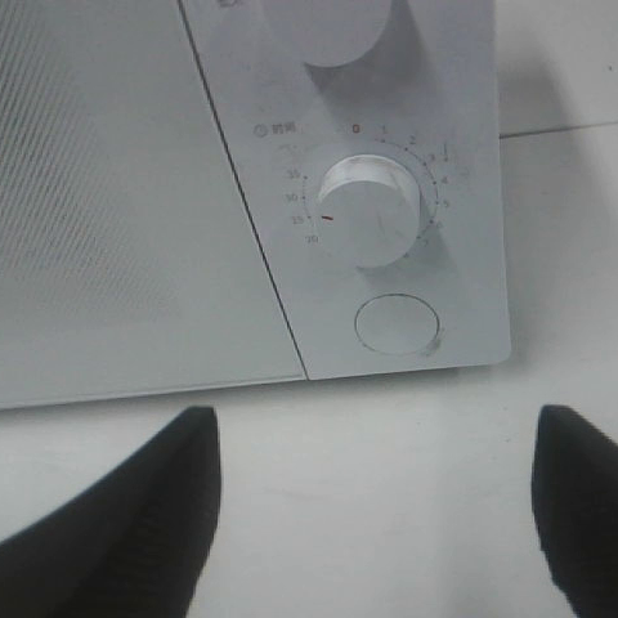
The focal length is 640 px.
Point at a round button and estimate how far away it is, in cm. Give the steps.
Pixel: (395, 322)
Edges: (355, 324), (438, 324)
Apparent size = 438 - 355 = 83 px
Physical size ~ 3.4 cm
Distance = focal length * physical size / apparent size = 640 * 3.4 / 83 = 26.2 cm
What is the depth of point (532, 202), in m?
0.398
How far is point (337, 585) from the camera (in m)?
0.234
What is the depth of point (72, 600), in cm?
6.1
